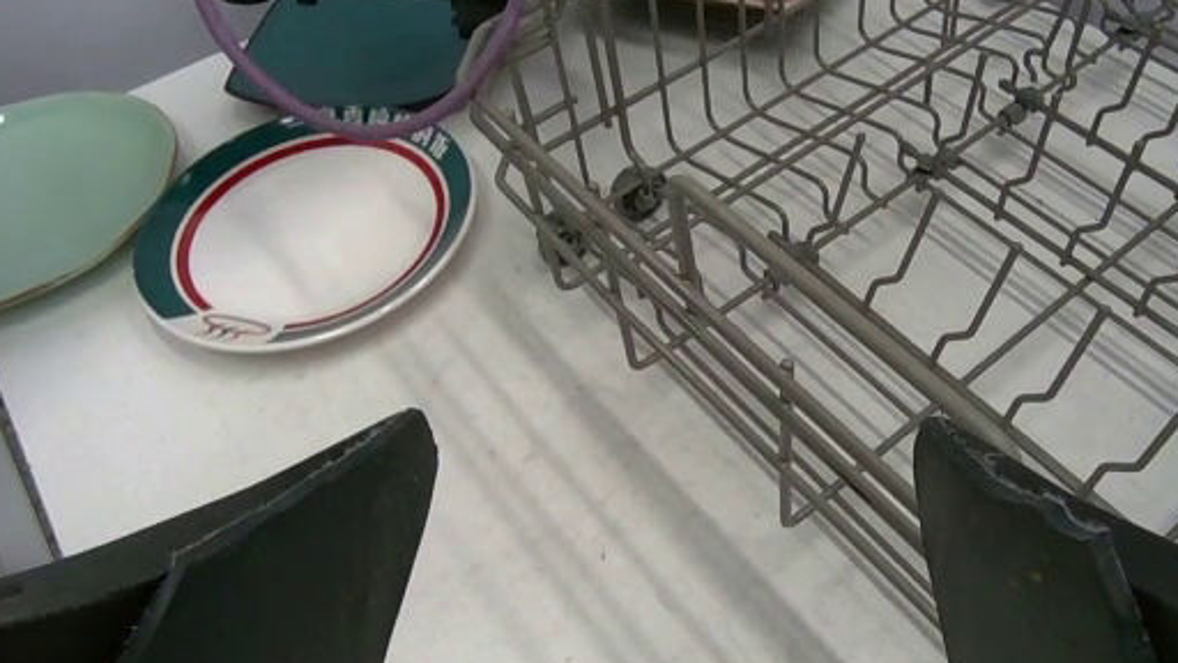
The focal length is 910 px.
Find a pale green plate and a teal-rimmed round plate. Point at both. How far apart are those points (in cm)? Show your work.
Pale green plate: at (72, 169), depth ≈ 59.1 cm
Teal-rimmed round plate: at (297, 233), depth ≈ 54.4 cm
Difference in the image plane ≈ 18.0 cm
Depth difference = 59.1 - 54.4 = 4.7 cm
Distance = √(difference in the image plane² + depth difference²) = √(18.0² + 4.7²) = 18.6 cm
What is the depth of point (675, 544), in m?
0.419
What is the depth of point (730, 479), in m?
0.437
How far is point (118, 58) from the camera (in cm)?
66.5
